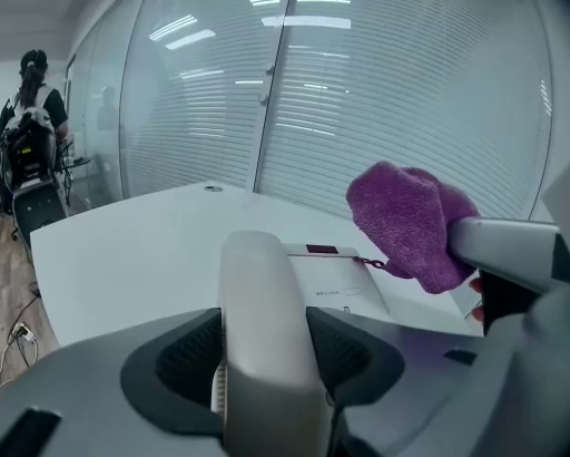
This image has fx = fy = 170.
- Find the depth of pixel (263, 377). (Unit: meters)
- 0.064 m or so.
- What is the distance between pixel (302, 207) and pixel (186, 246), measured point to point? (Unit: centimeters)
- 33.6 cm or so.
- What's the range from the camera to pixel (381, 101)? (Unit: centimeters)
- Pixel (381, 101) sits about 37.0 cm away.
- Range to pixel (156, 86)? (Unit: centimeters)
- Somewhere near 51.9 cm.
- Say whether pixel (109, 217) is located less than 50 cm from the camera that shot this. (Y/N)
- Y
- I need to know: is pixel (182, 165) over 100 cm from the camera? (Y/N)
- N
